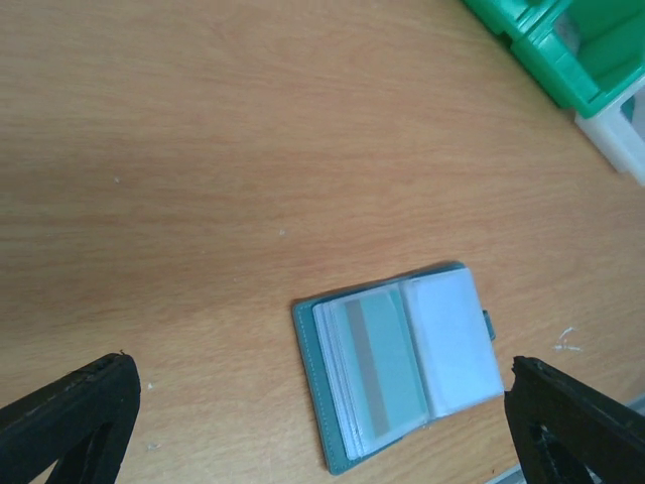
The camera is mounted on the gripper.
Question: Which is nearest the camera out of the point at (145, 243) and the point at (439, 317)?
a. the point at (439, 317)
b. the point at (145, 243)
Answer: b

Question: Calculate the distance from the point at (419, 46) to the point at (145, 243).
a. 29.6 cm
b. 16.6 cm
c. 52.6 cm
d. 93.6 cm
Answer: a

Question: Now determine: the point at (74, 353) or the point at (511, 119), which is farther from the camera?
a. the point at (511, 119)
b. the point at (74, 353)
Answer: a

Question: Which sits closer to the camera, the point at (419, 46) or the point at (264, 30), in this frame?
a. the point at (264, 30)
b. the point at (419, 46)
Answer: a

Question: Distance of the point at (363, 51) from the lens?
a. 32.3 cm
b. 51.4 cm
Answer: a

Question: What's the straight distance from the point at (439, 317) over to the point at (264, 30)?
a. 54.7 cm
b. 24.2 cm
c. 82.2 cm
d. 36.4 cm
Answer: b

